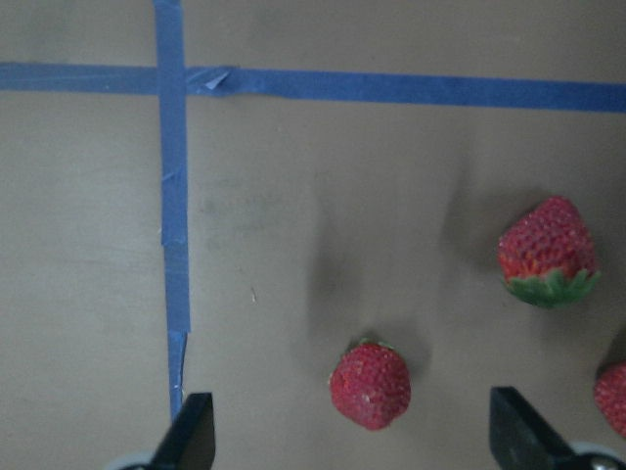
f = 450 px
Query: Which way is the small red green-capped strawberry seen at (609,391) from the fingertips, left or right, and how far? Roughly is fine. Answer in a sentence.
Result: The side offset from the fingertips to the small red green-capped strawberry seen at (609,391) works out to 10cm to the right.
